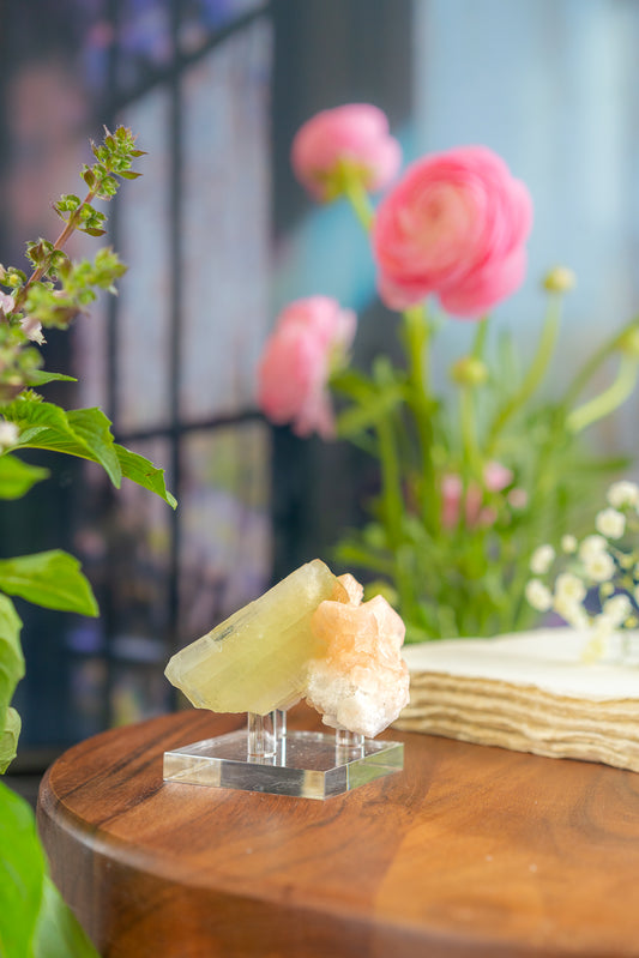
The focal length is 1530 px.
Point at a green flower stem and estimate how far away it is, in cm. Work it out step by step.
Pixel: (422, 402)
Edges: (415, 306), (429, 526)
Size in the image = sqrt((429 - 415)^2 + (526 - 306)^2) = 220 px
Real size ≈ 9.0 cm
Depth = focal length * real size / size in the image = 1530 * 9.0 / 220 = 62.6 cm
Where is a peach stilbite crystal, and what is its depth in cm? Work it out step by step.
Pixel: (359, 663)
Edges: (351, 576), (361, 734)
Size in the image = sqrt((361 - 351)^2 + (734 - 576)^2) = 158 px
Real size ≈ 3.8 cm
Depth = focal length * real size / size in the image = 1530 * 3.8 / 158 = 36.8 cm
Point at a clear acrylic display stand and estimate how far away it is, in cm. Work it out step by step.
Pixel: (284, 759)
Edges: (164, 761), (402, 759)
Size in the image = sqrt((402 - 164)^2 + (761 - 759)^2) = 238 px
Real size ≈ 5.8 cm
Depth = focal length * real size / size in the image = 1530 * 5.8 / 238 = 37.3 cm
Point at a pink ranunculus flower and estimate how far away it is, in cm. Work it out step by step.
Pixel: (453, 233)
Edges: (402, 308), (501, 160)
Size in the image = sqrt((501 - 402)^2 + (308 - 160)^2) = 178 px
Real size ≈ 6.7 cm
Depth = focal length * real size / size in the image = 1530 * 6.7 / 178 = 57.6 cm
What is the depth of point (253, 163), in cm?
73.3
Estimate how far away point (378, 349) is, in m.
0.769
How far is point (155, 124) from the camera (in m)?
0.715
